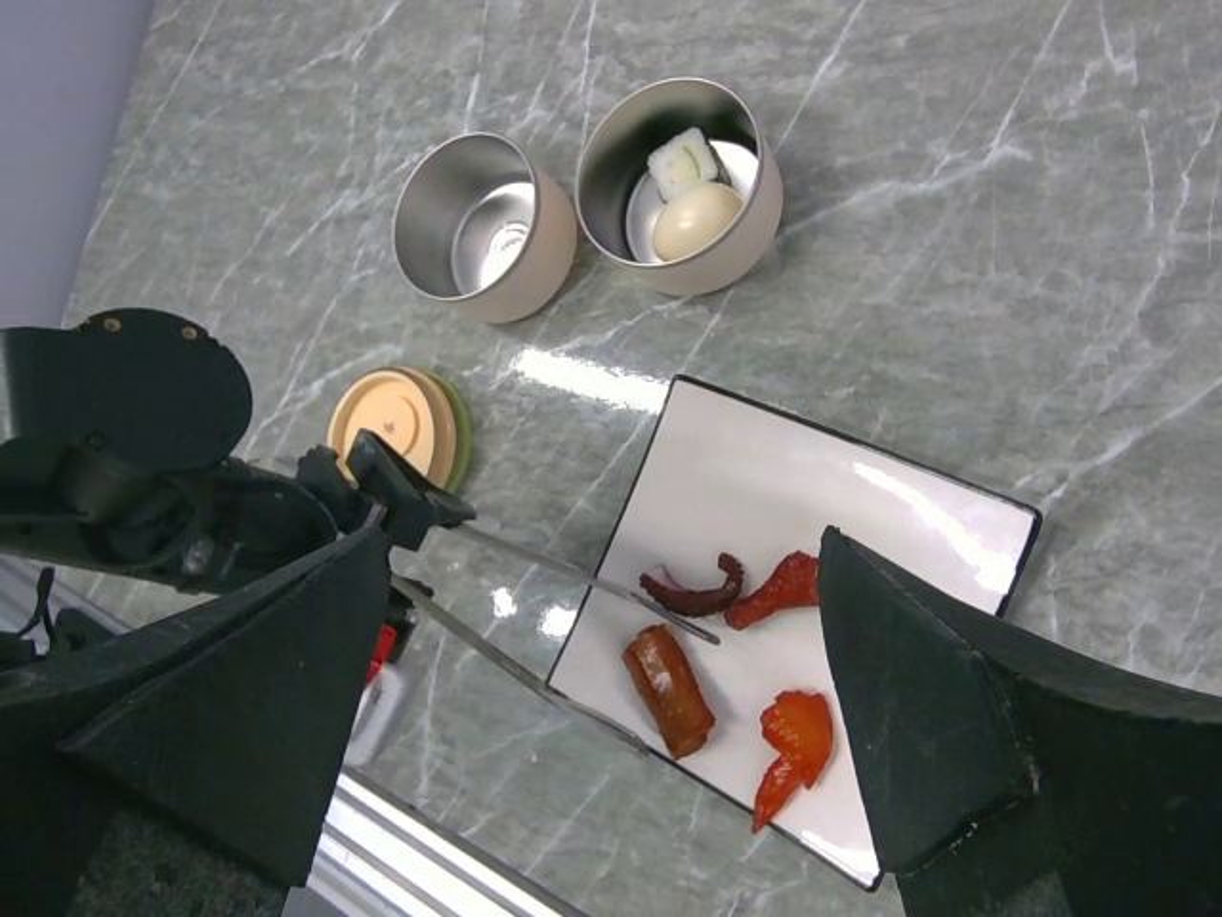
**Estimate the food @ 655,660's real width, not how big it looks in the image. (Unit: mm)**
32mm

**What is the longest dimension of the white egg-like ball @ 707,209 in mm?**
57mm

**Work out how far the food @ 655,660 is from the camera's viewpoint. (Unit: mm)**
441mm

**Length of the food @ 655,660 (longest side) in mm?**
71mm

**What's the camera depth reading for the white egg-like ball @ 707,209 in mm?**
444mm

